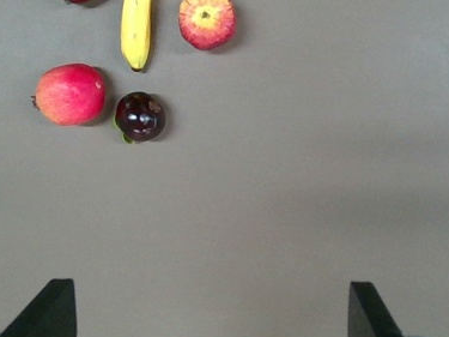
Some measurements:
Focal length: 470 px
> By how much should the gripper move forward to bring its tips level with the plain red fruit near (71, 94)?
Approximately 0.379 m.
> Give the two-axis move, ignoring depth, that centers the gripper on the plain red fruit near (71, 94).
0.187 m left and 0.071 m up to line up with the plain red fruit near (71, 94).
